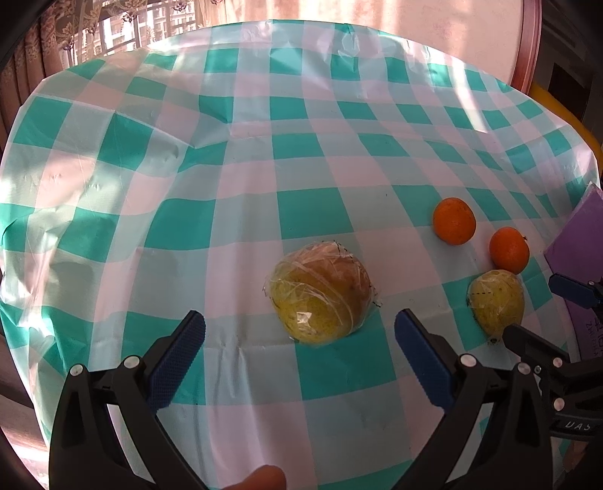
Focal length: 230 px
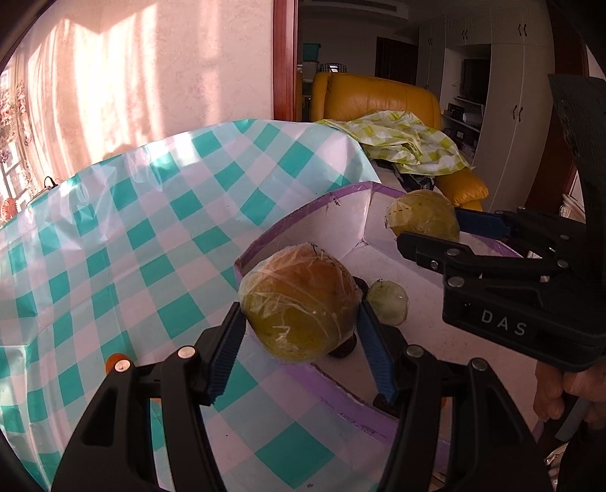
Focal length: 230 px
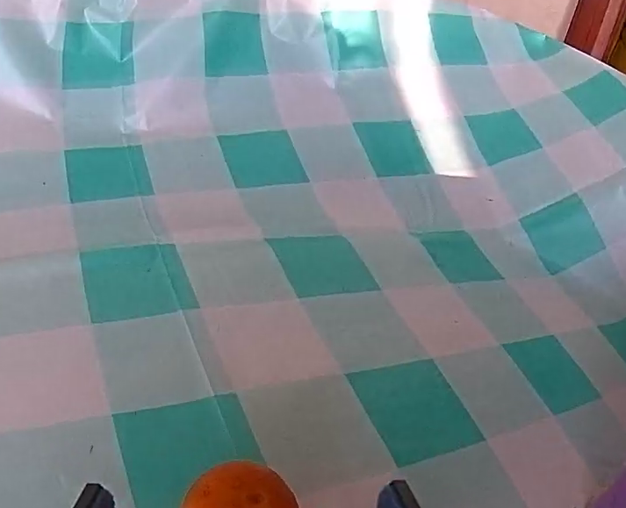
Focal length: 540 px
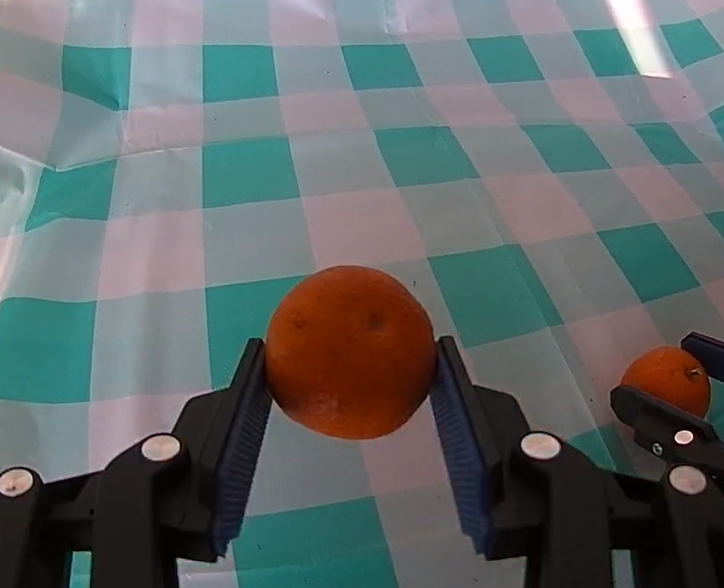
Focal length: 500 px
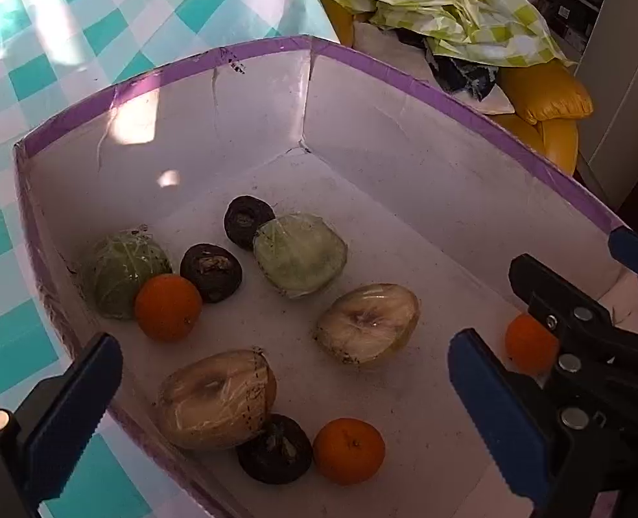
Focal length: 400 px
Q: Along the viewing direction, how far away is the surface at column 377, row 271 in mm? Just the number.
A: 295
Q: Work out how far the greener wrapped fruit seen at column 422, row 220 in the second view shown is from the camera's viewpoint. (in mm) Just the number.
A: 134
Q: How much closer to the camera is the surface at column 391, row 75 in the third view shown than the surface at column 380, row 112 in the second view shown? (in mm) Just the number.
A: 584
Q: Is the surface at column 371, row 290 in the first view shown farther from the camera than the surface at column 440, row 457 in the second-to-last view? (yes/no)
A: No.
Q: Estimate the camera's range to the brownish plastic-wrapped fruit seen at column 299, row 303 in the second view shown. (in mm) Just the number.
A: 96
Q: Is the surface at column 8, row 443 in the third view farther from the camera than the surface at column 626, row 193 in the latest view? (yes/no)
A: No.
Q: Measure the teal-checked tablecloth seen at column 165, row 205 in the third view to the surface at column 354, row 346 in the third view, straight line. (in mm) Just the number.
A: 153
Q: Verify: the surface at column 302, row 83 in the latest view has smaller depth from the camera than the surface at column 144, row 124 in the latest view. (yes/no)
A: No.
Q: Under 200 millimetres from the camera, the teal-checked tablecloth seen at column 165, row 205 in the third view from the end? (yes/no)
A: No.
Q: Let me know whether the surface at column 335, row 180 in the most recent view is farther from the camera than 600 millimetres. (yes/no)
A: No.
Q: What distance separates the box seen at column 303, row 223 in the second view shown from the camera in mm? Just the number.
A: 265
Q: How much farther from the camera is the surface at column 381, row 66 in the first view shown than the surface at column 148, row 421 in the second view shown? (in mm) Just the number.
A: 273
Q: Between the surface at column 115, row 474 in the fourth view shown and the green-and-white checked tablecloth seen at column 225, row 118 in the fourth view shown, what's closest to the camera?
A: surface at column 115, row 474 in the fourth view shown
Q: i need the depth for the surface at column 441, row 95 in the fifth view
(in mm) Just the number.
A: 250
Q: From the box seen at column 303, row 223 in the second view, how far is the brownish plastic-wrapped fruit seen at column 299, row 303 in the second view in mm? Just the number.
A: 176
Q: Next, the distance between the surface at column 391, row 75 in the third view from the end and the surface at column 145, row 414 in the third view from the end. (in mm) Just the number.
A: 374
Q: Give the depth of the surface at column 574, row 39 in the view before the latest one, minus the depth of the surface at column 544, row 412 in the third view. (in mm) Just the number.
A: 123
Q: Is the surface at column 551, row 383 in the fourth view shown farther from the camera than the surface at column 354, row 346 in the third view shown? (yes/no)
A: No.
